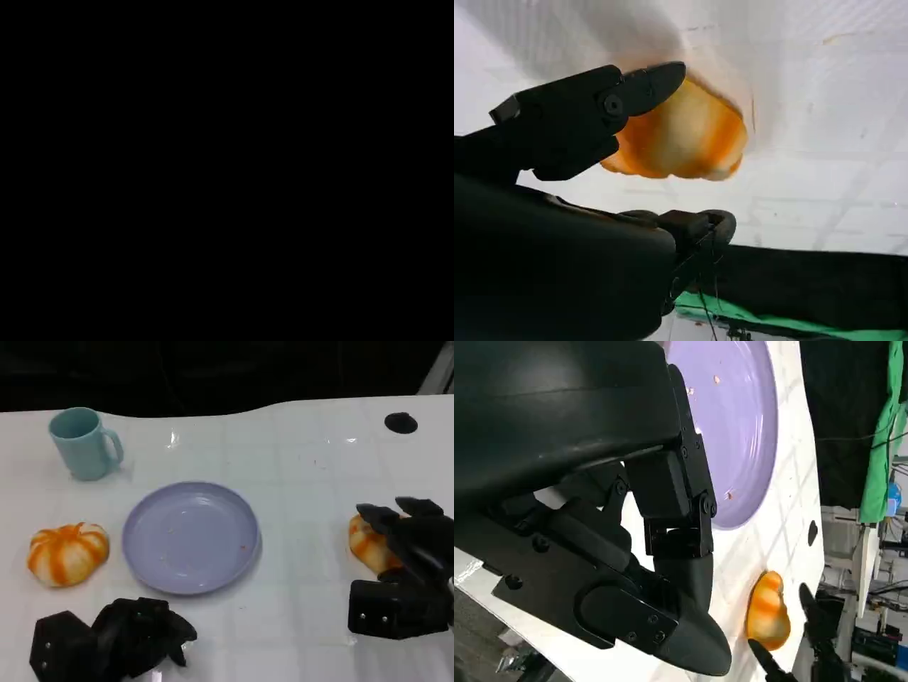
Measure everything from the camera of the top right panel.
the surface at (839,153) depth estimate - 20 cm
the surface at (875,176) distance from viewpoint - 22 cm
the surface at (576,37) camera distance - 14 cm
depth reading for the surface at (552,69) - 17 cm
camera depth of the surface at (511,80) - 19 cm
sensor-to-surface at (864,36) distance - 12 cm
